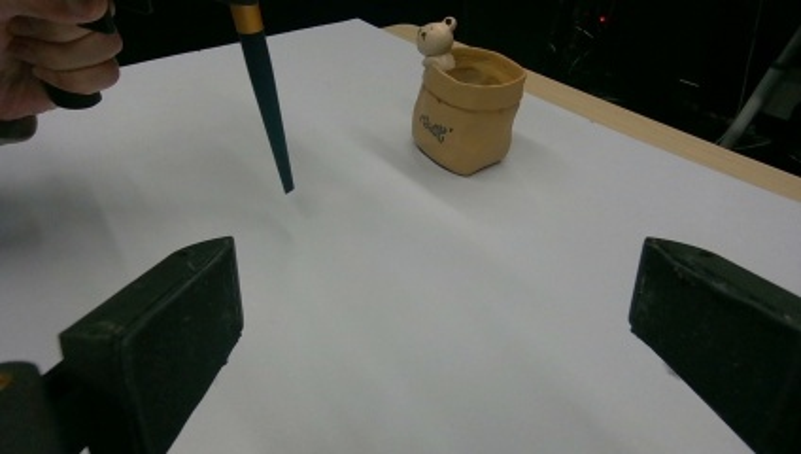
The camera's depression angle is 43 deg.
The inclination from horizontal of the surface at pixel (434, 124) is 87 deg.
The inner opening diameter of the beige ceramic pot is 6.6 cm.
